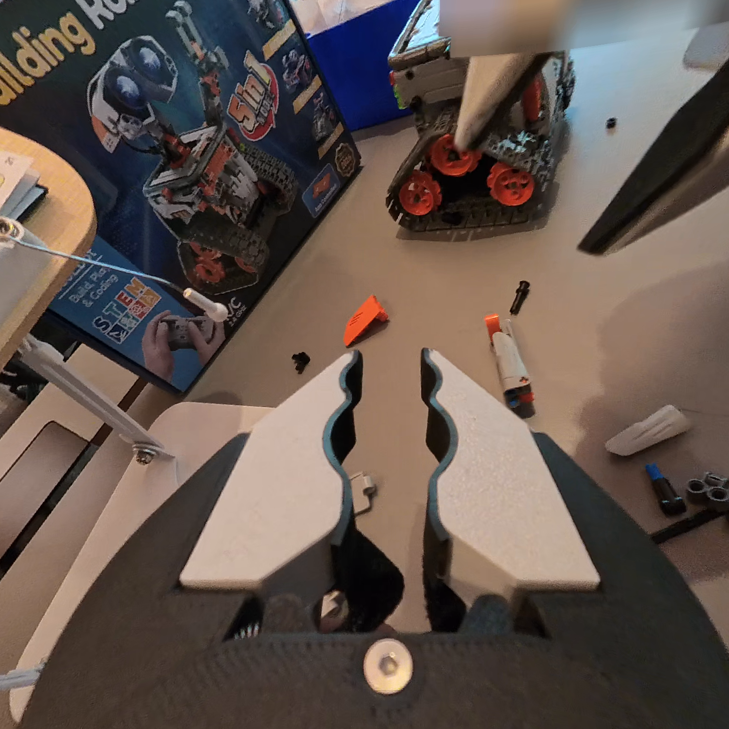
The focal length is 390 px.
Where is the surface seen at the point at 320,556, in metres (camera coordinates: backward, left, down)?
(-0.067, 0.008, 0.034)

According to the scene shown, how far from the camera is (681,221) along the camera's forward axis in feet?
0.81

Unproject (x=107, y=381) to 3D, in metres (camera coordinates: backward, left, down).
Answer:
(-0.434, 0.270, 0.022)

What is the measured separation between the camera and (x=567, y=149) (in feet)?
1.09

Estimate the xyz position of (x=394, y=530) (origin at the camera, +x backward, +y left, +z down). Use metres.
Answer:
(-0.212, -0.018, 0.095)

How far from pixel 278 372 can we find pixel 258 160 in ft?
0.62

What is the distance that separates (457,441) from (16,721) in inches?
13.67

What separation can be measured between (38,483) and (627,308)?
0.51 meters

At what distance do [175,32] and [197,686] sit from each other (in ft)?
1.28

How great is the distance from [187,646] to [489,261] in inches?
11.69

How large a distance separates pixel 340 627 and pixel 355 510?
0.197 feet

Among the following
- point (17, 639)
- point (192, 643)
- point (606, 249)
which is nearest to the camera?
point (192, 643)

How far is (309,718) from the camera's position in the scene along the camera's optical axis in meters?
0.04

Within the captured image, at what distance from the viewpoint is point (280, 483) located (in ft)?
0.26

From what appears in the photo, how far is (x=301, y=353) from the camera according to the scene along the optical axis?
0.32 metres

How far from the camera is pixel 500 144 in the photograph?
0.900ft

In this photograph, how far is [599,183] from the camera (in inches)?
11.64

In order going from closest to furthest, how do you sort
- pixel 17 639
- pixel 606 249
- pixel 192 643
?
1. pixel 192 643
2. pixel 606 249
3. pixel 17 639

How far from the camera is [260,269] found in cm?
39.1

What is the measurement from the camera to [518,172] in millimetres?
292

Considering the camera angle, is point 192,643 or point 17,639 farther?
point 17,639
